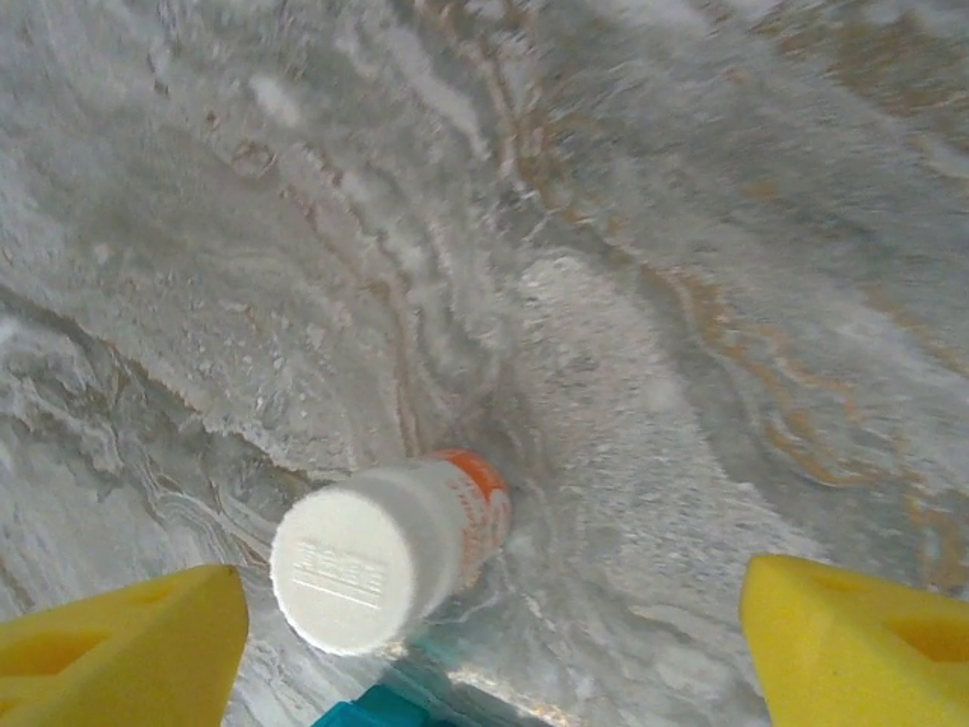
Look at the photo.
### Horizontally, is the gripper to the left or right of the lid located at column 341, row 561 in the frame?
right

### Is it necessary for the white bottle located at column 379, row 546 to move right to become aligned with the motionless gripper? (Y/N)
Y

### do the fingertips overshoot the lid located at column 341, row 561 when the gripper goes 8 cm forward? (Y/N)
Y

